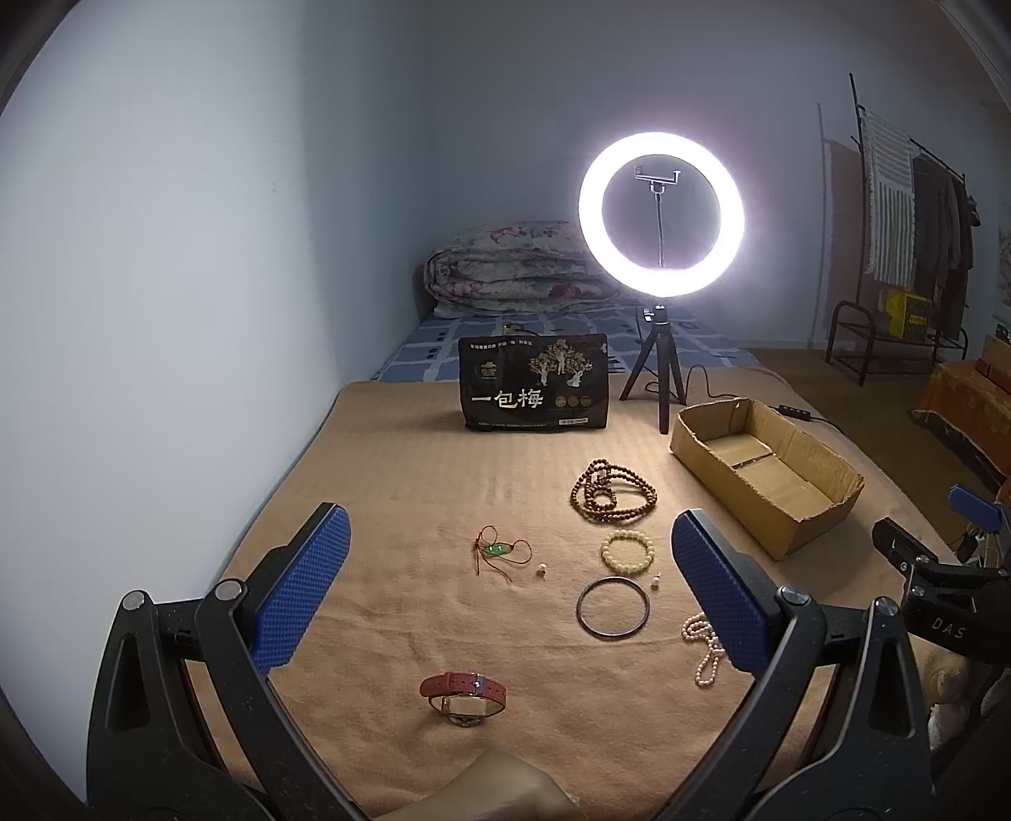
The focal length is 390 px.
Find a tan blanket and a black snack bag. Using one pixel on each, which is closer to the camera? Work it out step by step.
Tan blanket: at (616, 719), depth: about 22.3 cm
Black snack bag: at (517, 383), depth: about 61.9 cm
Depths: 22.3 < 61.9
Closer to the camera: tan blanket
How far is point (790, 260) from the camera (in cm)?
164.9
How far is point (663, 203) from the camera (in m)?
0.510
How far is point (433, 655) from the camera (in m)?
0.292
